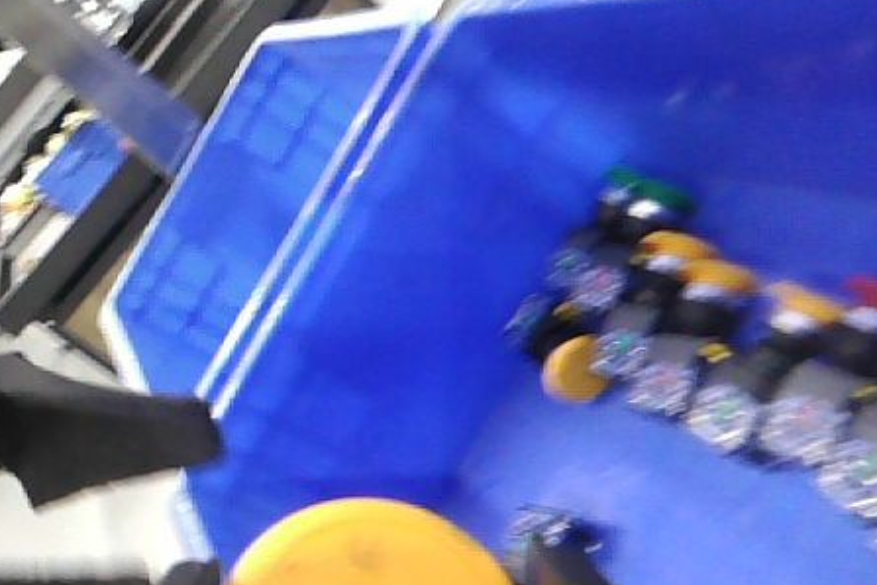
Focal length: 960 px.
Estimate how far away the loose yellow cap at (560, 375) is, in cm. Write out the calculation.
Actual size ≈ 2.8 cm
Edges: (542, 382), (591, 366)
Size in pixels = √((591 − 542)² + (382 − 366)²) = 52 px
Depth = focal length × actual size ÷ size in pixels = 960 × 2.8 ÷ 52 = 51.7 cm
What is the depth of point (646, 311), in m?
0.503
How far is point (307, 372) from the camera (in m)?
0.562
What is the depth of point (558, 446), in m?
0.545
